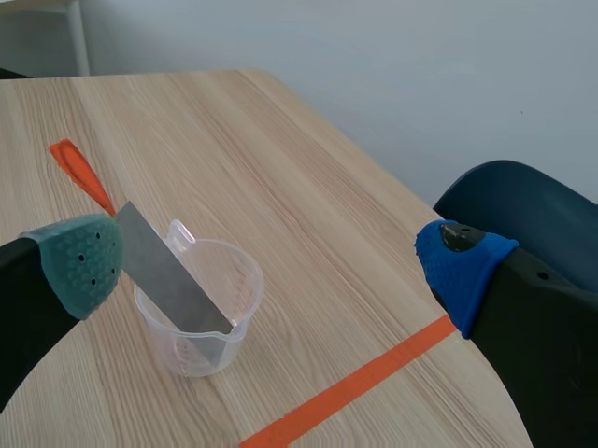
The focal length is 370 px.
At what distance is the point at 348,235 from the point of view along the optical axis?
18.55 inches

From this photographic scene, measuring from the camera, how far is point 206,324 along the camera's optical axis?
311 millimetres

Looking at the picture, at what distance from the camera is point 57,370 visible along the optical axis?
0.286m

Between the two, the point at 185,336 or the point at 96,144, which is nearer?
the point at 185,336

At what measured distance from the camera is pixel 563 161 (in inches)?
28.33

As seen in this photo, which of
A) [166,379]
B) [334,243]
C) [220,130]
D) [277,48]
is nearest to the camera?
[166,379]

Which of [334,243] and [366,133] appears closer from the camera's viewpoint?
[334,243]

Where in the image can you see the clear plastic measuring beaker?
(195, 354)

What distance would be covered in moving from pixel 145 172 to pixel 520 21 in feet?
2.233

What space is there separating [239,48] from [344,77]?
0.949 ft

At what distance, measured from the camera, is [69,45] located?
3.351 ft

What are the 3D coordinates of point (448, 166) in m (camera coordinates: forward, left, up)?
(0.854, -0.337, 0.131)

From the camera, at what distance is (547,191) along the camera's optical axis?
0.542m

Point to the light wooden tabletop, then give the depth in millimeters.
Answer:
(308, 188), 527 millimeters

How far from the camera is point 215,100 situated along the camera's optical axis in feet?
2.179

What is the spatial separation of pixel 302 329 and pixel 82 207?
28.4 cm

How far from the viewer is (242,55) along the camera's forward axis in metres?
0.945

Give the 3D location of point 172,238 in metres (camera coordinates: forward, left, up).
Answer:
(0.311, 0.113, -0.014)
